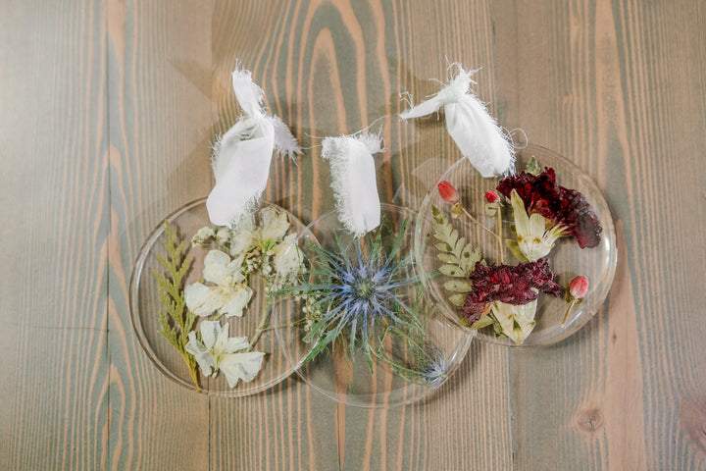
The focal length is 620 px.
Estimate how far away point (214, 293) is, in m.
0.317
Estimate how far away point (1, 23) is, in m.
0.338
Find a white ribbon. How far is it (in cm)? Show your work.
Position in the image: (245, 155)
Opposite edges: (227, 224), (261, 88)
Size in pixels = sqrt((261 - 227)^2 + (224 - 88)^2) = 140 px
Actual size: about 6.9 cm
Distance from the camera = focal length * actual size / size in pixels = 620 * 6.9 / 140 = 30.6 cm
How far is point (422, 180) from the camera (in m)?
0.324
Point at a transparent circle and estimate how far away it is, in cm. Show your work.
Position in the image: (499, 251)
Opposite edges: (421, 206), (609, 285)
Size in pixels = sqrt((609 - 421)^2 + (285 - 206)^2) = 204 px
Actual size: about 10.3 cm
Distance from the camera = focal length * actual size / size in pixels = 620 * 10.3 / 204 = 31.3 cm
